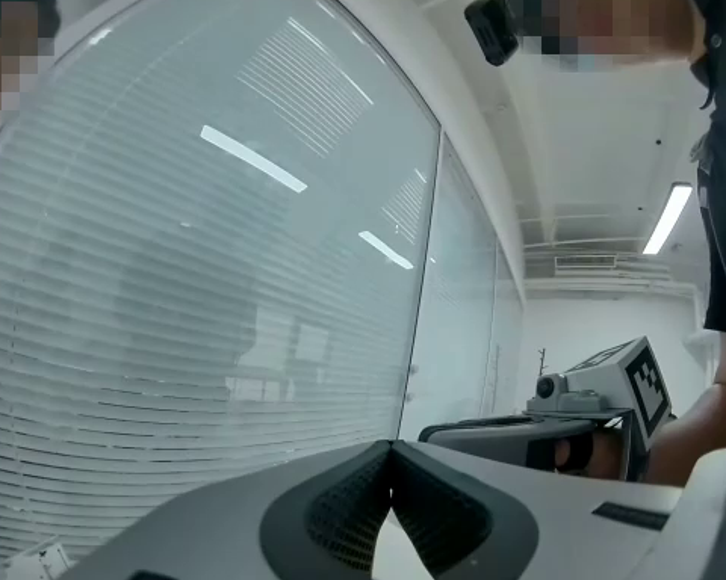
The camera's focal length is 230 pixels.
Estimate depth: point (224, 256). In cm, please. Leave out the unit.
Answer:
37.7
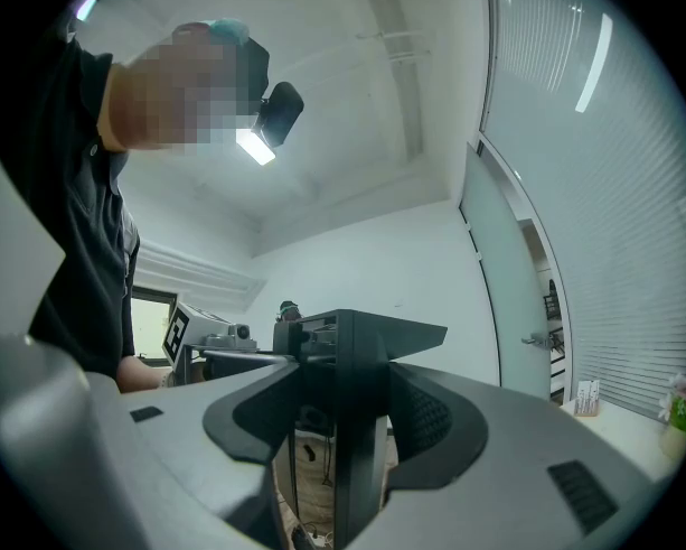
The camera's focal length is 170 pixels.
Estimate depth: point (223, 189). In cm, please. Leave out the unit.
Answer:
207.7
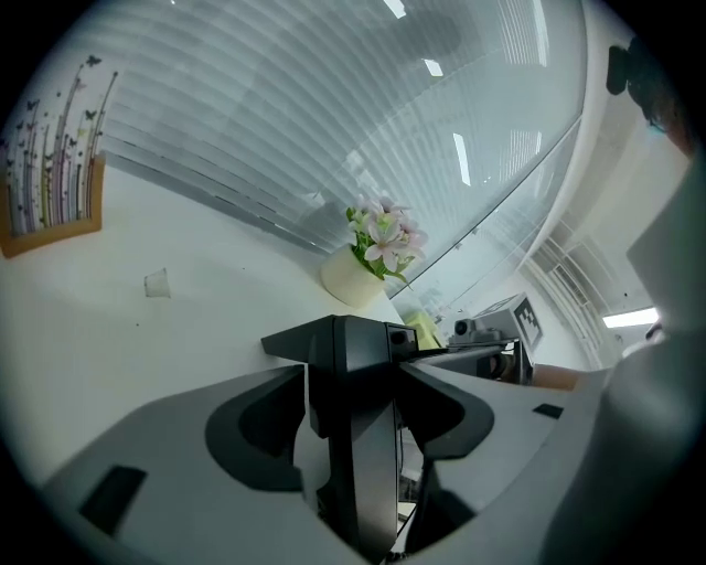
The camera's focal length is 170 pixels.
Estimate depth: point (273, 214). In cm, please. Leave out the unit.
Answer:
28.0
